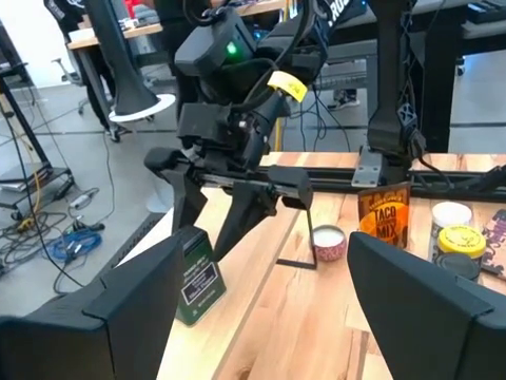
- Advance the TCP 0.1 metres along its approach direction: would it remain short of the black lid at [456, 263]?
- yes
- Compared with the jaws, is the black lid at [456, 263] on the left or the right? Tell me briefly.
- Right, that's it.
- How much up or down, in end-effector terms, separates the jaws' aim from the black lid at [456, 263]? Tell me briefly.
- Approximately 0.150 metres down.
